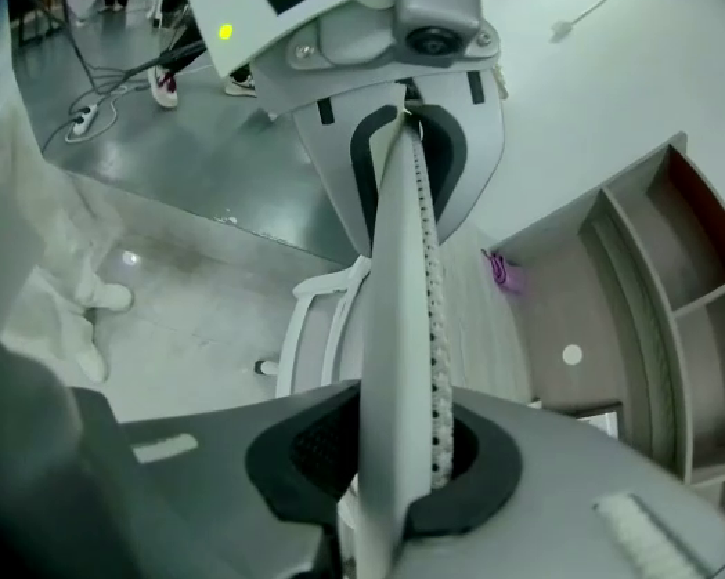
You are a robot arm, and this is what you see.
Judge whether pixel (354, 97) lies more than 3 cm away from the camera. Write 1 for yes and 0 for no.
1
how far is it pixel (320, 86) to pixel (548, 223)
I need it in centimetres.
It comes to 58.4 cm.
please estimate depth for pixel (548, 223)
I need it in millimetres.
387 mm or so.
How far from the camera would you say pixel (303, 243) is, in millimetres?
That's 733 mm.
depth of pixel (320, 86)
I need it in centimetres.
Depth: 6.3 cm.
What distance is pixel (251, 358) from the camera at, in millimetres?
Maybe 773 mm.
